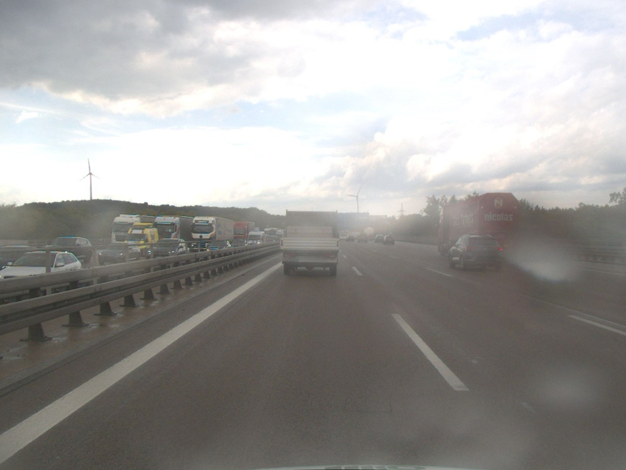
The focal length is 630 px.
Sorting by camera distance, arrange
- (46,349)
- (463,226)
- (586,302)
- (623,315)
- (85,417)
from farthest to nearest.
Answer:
(463,226) → (586,302) → (623,315) → (46,349) → (85,417)

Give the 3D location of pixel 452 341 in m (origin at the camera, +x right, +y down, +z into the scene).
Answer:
(2.00, 1.46, 9.00)

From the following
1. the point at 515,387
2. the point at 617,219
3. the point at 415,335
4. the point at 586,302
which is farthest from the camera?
the point at 617,219

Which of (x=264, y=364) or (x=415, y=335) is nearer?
(x=264, y=364)

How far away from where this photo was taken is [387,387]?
6.11 m

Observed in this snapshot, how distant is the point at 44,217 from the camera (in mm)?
76607

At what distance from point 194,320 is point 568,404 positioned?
22.3ft

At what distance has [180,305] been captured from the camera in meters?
13.1

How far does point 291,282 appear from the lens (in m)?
19.1

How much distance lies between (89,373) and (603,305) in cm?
1092

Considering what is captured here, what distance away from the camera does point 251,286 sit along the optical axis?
17940mm

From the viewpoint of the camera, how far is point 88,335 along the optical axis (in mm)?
8928

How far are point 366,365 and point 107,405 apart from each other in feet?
9.47

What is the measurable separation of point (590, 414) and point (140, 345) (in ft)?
18.3

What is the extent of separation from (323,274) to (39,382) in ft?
56.4

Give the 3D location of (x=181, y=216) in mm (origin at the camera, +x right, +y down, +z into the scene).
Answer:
(-15475, -2042, 75127)

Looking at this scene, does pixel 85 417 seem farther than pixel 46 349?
No

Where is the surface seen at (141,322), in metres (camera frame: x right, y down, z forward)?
(-2.77, 1.34, 10.35)

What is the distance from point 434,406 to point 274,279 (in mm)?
15442

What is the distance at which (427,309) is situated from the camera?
12671 millimetres

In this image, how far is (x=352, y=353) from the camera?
778cm

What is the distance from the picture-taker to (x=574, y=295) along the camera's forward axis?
51.3 ft

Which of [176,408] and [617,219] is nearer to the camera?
[176,408]
